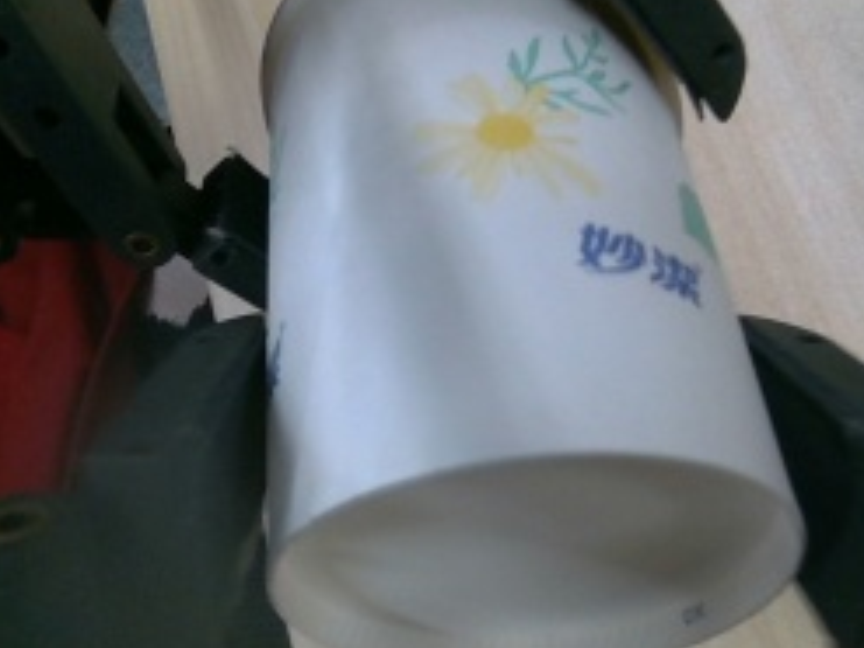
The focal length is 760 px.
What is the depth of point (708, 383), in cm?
6.3
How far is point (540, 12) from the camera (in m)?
0.081
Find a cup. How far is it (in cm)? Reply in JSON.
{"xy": [512, 302], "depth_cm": 6.0}
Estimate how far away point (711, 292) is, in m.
0.070
